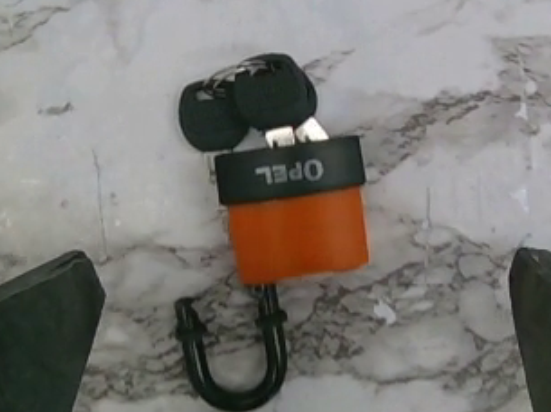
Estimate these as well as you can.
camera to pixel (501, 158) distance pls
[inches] ~9.6 in
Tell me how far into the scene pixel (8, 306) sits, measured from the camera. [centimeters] ~11.3 cm
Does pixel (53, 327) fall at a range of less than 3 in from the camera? no
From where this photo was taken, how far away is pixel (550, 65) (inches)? ~9.7 in
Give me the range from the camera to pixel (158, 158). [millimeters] ~238 mm
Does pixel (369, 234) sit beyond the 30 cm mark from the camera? no
